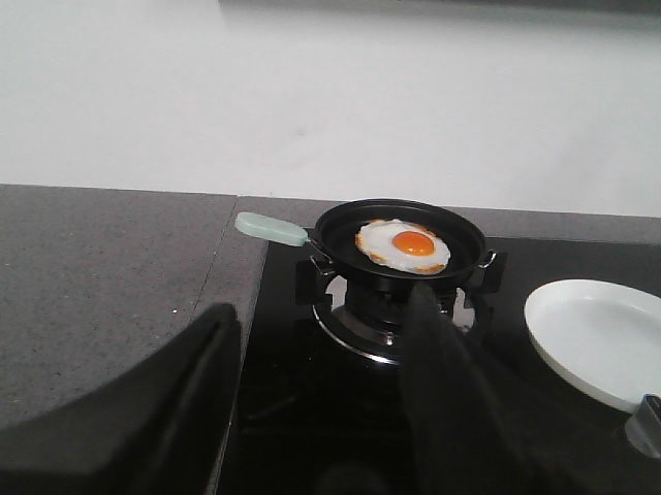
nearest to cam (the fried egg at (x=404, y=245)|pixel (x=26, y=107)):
the fried egg at (x=404, y=245)
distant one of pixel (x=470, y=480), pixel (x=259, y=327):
pixel (x=259, y=327)
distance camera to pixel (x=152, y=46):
0.65m
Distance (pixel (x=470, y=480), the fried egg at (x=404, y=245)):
0.41m
